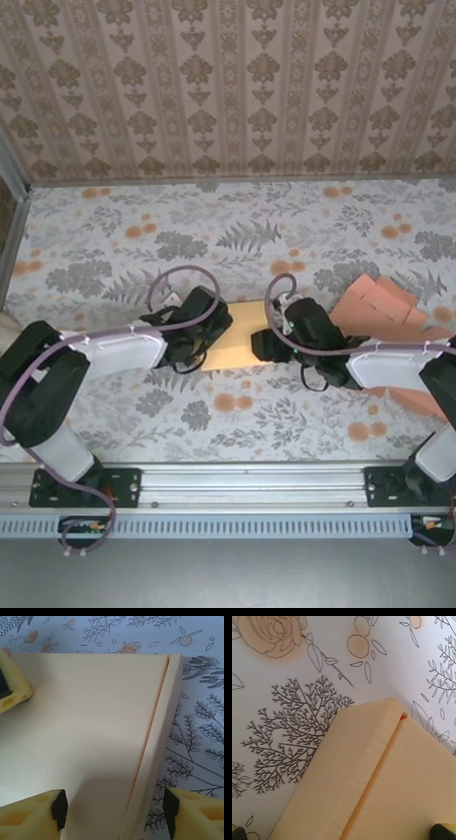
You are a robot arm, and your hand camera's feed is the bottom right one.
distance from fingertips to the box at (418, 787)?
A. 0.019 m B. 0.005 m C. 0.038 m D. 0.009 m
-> C.
